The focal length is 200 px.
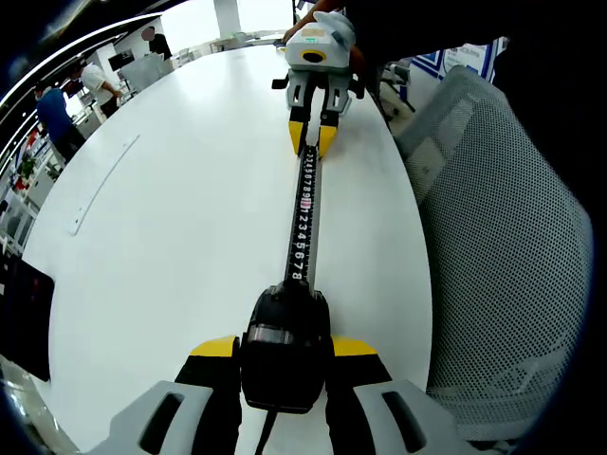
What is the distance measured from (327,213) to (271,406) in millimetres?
190

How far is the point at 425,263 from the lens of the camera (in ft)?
0.619

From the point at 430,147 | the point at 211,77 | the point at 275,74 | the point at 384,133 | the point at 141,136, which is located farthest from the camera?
the point at 211,77

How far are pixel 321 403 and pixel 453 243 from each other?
0.221 meters

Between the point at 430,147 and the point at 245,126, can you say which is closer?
the point at 430,147

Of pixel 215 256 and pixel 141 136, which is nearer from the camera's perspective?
pixel 215 256

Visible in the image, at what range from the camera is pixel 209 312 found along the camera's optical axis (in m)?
0.173

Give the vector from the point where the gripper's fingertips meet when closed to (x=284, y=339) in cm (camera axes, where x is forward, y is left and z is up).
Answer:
(-3.3, 0.8, 1.4)

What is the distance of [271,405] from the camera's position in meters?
0.074

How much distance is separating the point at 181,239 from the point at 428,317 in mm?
284

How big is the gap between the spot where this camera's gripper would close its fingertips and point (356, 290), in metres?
0.086

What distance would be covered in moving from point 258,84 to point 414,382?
679 mm

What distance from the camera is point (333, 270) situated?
0.190 meters

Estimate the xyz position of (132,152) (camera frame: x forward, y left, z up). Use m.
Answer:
(0.324, 0.374, 0.204)

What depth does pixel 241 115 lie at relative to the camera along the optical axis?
0.339 m

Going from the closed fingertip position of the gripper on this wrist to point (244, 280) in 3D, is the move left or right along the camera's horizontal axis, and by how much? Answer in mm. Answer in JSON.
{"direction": "left", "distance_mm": 51}

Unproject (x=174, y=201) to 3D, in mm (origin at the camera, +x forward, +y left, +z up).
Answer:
(239, 161, 52)

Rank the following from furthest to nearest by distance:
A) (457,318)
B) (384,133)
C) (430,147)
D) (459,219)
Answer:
(384,133) → (430,147) → (459,219) → (457,318)

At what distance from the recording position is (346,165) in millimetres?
257

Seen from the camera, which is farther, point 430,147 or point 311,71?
point 430,147

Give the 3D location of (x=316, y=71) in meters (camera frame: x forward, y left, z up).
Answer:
(0.205, -0.032, 0.231)

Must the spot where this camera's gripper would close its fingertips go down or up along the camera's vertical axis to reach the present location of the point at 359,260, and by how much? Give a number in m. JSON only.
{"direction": "up", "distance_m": 0.038}

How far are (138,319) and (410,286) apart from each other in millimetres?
297

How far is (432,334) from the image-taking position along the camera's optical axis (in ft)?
0.555

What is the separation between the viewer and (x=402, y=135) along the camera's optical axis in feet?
0.939

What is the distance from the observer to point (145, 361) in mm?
144
